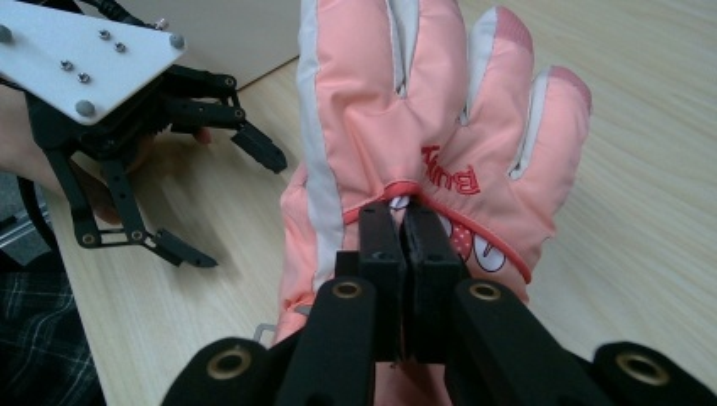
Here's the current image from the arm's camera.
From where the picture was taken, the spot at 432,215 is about 9.5 cm away.
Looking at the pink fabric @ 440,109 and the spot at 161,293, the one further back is the spot at 161,293.
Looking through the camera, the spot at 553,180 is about 10.8 cm away.
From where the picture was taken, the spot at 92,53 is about 16.9 cm away.
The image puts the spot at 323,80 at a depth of 10.9 cm.
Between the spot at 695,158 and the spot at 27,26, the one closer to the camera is the spot at 27,26.
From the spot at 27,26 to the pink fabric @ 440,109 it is 18.0 cm.
